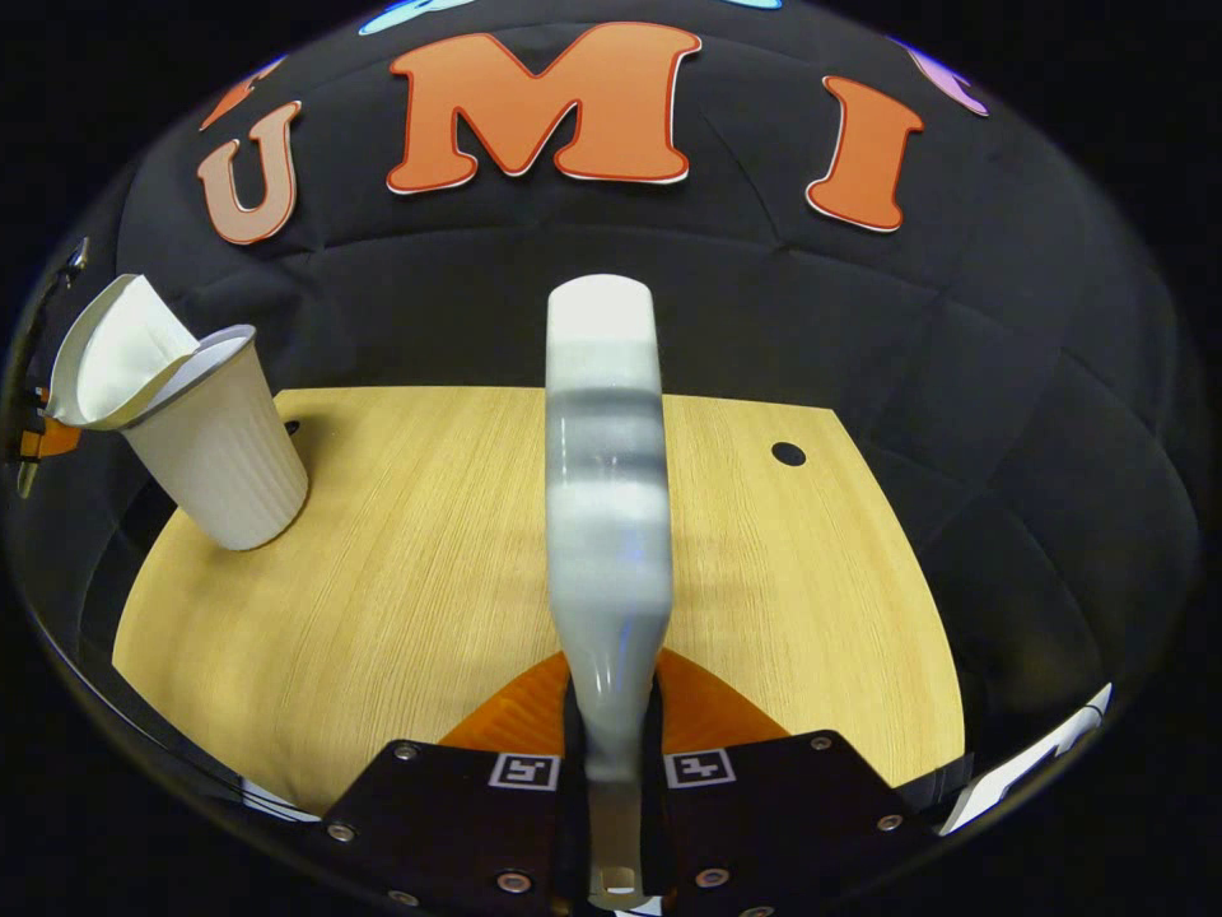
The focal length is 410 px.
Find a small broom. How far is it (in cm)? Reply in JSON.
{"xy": [605, 473], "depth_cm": 11.2}
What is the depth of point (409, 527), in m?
0.414
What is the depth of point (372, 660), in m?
0.289
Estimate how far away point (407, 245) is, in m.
0.471
